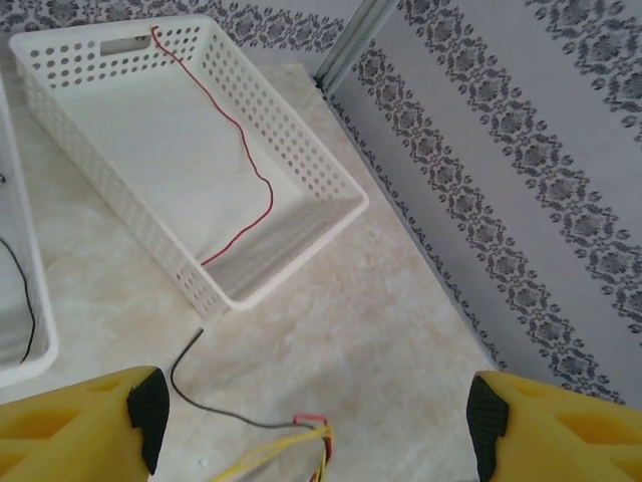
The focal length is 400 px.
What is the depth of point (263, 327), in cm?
44.9
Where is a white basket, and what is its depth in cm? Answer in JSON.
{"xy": [134, 123], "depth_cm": 48.1}
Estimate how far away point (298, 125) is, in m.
0.52
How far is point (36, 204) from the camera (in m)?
0.39
